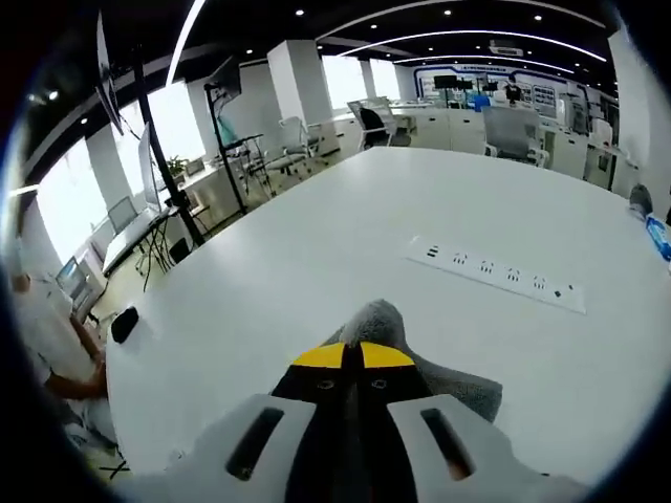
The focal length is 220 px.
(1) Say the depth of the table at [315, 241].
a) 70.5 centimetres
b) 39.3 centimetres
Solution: b
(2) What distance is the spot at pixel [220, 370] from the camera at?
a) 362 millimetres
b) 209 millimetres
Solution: b
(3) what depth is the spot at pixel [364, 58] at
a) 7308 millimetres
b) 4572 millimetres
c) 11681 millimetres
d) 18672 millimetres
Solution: b
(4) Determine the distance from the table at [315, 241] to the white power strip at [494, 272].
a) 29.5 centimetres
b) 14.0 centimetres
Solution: a
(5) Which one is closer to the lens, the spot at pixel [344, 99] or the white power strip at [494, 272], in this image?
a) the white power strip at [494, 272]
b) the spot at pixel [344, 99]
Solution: a
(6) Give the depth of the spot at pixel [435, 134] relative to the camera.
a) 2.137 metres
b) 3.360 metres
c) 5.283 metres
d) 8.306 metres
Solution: a
